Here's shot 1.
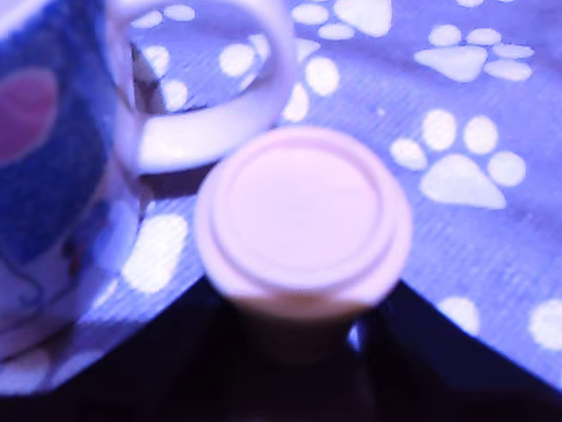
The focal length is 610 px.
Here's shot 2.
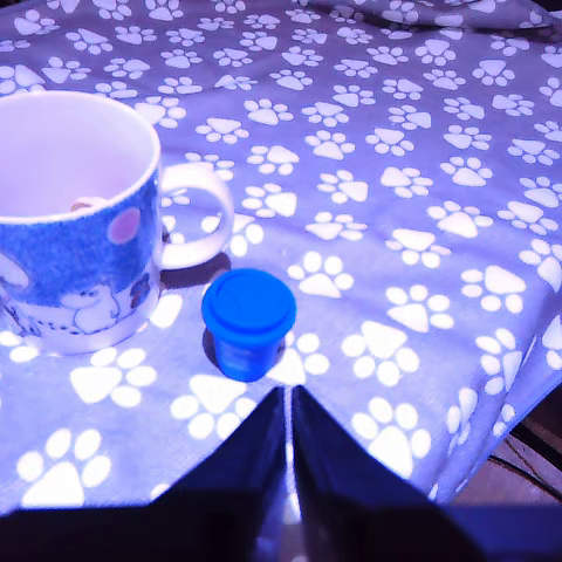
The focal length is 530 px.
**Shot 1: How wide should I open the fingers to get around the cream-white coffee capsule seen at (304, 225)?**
33 millimeters.

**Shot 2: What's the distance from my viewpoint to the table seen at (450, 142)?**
370 millimeters.

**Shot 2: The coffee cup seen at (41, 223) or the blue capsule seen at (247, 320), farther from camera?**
The blue capsule.

